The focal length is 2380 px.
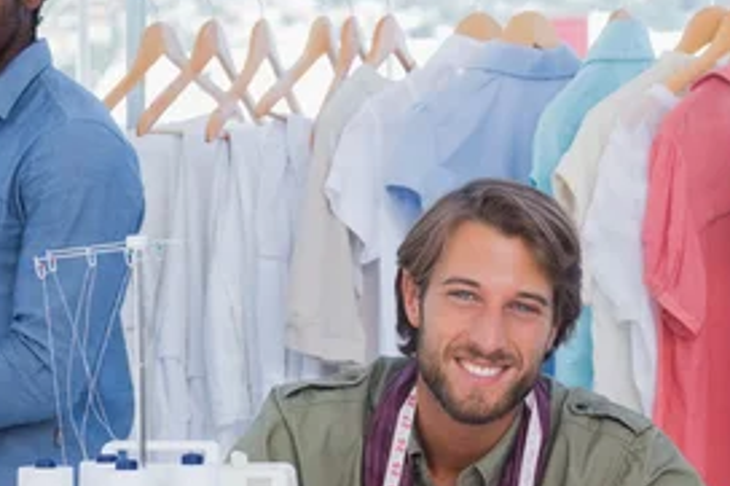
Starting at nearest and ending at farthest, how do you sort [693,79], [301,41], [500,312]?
[500,312]
[693,79]
[301,41]

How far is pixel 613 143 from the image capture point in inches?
159

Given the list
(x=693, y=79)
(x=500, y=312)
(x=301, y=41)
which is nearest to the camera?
(x=500, y=312)

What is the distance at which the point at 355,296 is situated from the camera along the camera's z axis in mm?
4330

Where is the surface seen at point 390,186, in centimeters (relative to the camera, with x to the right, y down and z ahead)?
(5, -10, 425)

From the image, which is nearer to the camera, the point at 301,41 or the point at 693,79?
the point at 693,79

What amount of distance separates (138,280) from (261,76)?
282 centimetres

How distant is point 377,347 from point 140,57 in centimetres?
74

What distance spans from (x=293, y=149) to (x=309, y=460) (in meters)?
1.60

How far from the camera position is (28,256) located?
336 cm

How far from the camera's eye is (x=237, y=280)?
14.5 ft

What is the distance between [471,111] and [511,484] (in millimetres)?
1460

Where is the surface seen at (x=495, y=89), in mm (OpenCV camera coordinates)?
(233, -274, 4274)

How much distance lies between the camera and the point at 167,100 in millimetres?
4611

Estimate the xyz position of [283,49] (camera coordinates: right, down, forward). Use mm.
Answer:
(-179, -422, 5200)

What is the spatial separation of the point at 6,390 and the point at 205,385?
4.01 feet

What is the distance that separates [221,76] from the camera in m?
5.66

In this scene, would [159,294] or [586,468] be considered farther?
[159,294]

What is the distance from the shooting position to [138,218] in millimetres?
3491

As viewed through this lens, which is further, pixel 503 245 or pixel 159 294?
pixel 159 294

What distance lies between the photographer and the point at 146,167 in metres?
4.51

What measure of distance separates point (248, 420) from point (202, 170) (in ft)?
1.60

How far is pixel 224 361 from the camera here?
14.4ft
